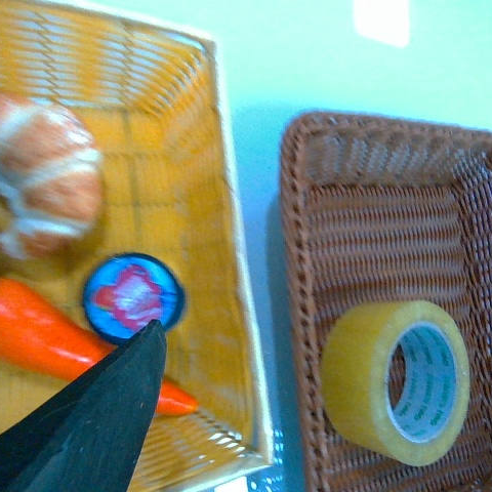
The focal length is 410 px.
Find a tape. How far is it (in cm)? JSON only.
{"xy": [397, 379], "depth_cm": 34.5}
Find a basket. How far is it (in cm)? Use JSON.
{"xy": [402, 133], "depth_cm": 32.4}
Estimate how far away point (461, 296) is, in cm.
39.2
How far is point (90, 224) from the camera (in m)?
0.252
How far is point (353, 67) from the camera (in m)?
0.400
